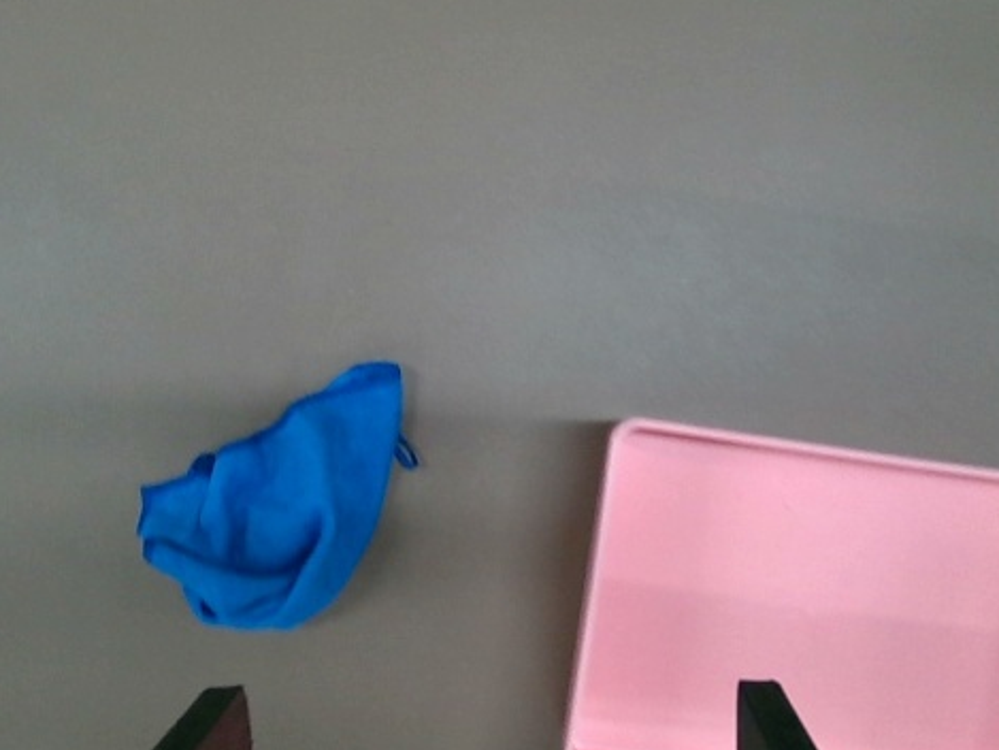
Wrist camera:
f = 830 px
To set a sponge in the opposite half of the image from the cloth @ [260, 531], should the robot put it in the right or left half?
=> Right
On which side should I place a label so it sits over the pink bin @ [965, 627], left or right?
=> Right
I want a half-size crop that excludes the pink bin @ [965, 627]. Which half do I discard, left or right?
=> Right
